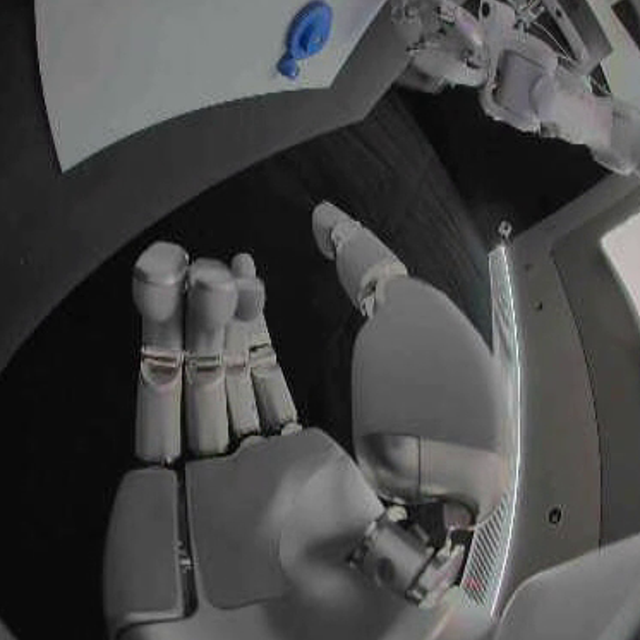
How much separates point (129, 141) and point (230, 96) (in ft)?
0.36

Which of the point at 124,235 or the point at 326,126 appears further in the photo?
the point at 326,126

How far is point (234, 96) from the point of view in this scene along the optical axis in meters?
0.18

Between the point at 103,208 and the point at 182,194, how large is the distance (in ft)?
0.39

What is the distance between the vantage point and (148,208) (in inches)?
8.40

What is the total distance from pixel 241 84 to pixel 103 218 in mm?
181

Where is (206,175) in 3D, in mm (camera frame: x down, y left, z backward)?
(-161, 158, -272)

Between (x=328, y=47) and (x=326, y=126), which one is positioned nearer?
(x=328, y=47)

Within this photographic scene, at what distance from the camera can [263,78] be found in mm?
192

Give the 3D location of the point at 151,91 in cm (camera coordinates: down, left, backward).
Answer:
(-13.4, 12.3, -10.6)

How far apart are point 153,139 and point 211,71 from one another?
0.07 meters

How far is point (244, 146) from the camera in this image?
29.6 centimetres

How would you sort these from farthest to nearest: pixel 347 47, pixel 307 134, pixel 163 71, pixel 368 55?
pixel 307 134 → pixel 368 55 → pixel 347 47 → pixel 163 71

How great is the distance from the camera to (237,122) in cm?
23.6

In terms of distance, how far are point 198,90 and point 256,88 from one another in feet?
0.27

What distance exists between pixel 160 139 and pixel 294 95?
0.709 feet

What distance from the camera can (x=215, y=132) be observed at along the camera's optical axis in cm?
21.8

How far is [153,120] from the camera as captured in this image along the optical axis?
0.13 m

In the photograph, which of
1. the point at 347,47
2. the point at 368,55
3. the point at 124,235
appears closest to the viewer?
the point at 124,235

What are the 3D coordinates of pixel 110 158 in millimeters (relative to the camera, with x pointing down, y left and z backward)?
(-106, 175, -122)

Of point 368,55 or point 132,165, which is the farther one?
point 368,55

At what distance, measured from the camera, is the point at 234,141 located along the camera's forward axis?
0.26m

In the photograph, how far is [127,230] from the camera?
205 millimetres
